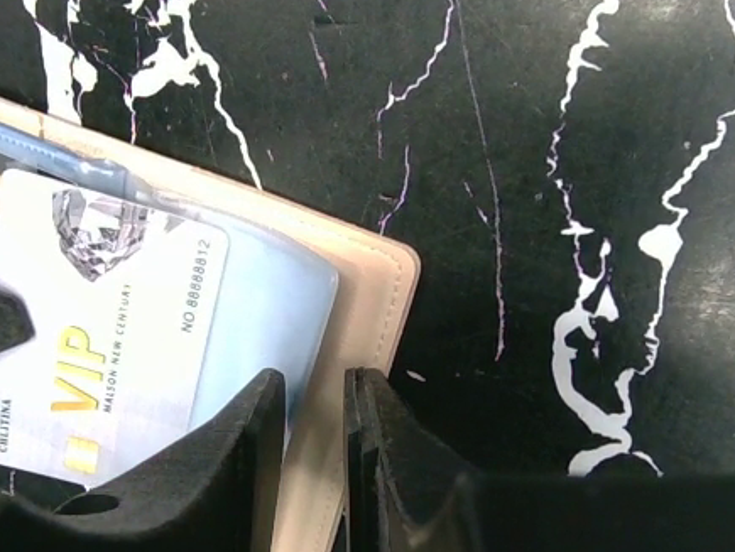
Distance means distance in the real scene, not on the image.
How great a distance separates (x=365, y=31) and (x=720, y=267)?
0.080 metres

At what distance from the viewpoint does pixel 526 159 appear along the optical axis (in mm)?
127

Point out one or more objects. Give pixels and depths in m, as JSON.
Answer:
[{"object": "pale VIP card", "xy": [103, 333], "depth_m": 0.163}]

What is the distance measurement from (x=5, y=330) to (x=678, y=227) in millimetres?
152

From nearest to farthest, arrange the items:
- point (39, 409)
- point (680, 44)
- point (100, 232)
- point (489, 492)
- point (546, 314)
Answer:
1. point (489, 492)
2. point (680, 44)
3. point (546, 314)
4. point (100, 232)
5. point (39, 409)

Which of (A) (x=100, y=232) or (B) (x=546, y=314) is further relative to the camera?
(A) (x=100, y=232)

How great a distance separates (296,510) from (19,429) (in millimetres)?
82

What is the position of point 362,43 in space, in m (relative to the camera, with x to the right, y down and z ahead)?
(-0.001, -0.046, 0.133)

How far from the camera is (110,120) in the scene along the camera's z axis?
0.528 ft

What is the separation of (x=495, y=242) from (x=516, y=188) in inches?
0.45

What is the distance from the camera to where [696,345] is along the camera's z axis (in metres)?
0.124

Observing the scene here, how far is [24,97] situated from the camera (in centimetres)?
16.9

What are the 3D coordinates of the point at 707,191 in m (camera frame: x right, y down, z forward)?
(0.059, -0.015, 0.117)

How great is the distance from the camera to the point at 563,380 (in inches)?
5.34

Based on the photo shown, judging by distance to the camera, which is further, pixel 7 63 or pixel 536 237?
pixel 7 63

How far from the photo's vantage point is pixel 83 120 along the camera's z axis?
16.4cm

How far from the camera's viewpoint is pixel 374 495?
90mm

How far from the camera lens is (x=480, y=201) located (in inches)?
5.22
